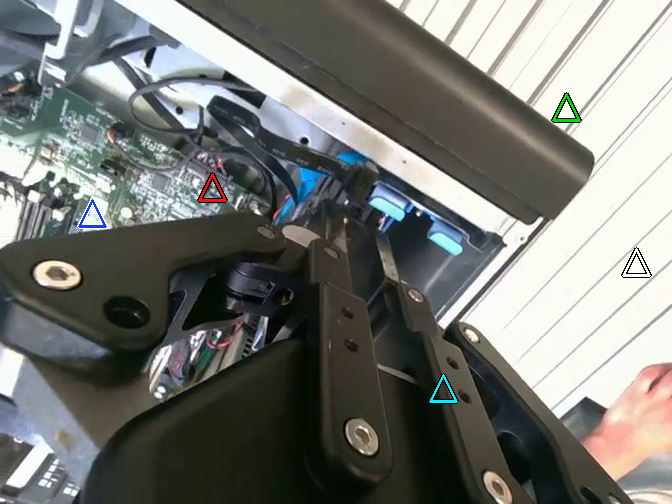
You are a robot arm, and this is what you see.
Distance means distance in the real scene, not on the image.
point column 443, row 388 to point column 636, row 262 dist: 14.5 inches
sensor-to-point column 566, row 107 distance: 12.0 inches
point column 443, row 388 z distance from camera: 3.3 inches
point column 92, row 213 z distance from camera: 13.4 inches
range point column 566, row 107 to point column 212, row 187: 10.8 inches
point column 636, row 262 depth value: 14.2 inches
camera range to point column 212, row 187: 12.9 inches
